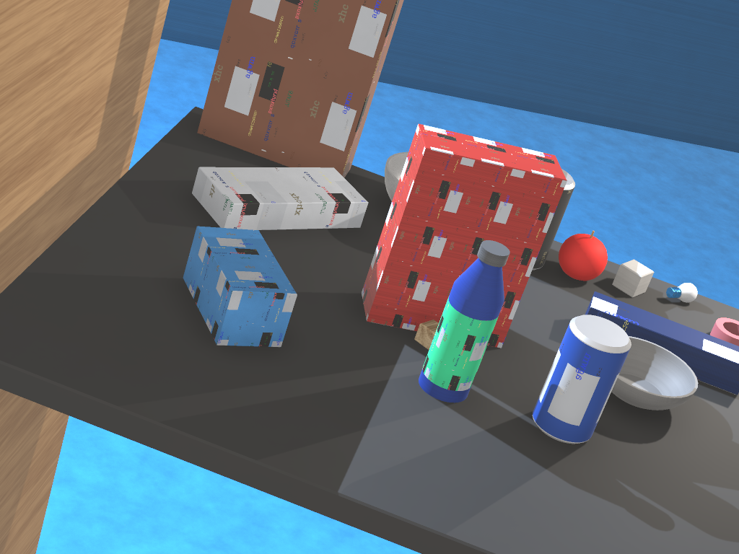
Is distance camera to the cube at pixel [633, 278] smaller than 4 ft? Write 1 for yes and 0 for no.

0

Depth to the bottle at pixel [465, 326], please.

5.1 ft.

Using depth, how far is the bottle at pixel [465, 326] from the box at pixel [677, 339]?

1.1 ft.

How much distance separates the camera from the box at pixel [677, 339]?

5.9 ft.

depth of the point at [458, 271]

5.5 ft.

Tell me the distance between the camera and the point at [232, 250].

5.3 ft.

